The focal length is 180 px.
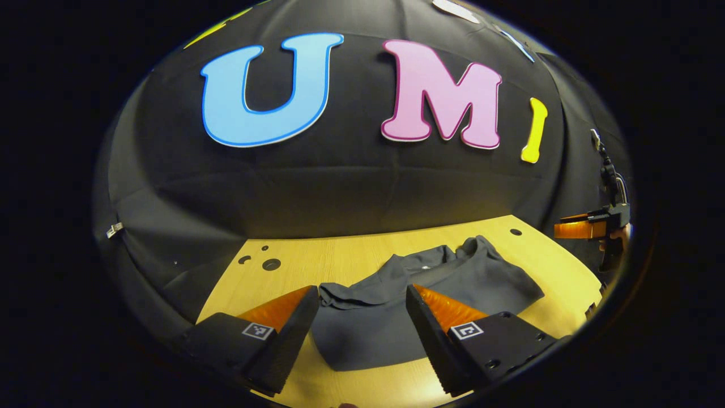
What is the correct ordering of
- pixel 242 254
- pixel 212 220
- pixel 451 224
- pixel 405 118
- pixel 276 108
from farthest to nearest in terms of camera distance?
pixel 451 224
pixel 242 254
pixel 212 220
pixel 405 118
pixel 276 108

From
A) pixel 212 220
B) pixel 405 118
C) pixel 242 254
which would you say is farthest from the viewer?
pixel 242 254

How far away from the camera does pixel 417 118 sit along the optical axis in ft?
1.053

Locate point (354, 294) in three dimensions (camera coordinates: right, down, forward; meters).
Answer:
(-0.015, 0.193, 0.322)

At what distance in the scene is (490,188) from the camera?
476 millimetres

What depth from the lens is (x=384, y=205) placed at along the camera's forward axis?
457mm

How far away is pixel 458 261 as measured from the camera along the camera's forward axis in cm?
40.1

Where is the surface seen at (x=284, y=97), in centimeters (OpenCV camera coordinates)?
(-14.4, -23.3, 25.6)

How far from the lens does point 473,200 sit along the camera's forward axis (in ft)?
1.634

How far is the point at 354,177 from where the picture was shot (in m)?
0.387

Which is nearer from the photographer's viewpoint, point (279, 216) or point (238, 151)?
point (238, 151)

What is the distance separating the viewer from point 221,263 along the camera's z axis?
43.7 cm

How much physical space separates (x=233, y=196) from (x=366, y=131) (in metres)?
0.348

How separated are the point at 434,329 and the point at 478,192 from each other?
0.537 m

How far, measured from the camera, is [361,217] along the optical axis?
18.55 inches

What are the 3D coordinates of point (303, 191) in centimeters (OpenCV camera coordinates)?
(-13.1, -4.2, 38.8)

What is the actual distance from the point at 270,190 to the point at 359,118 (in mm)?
257

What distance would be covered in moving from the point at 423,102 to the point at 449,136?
0.356ft

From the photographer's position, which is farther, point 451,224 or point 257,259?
point 451,224

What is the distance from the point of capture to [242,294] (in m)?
0.315

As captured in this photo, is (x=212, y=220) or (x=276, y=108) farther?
(x=212, y=220)

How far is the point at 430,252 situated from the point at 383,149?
32.7cm

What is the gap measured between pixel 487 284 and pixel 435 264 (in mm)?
155
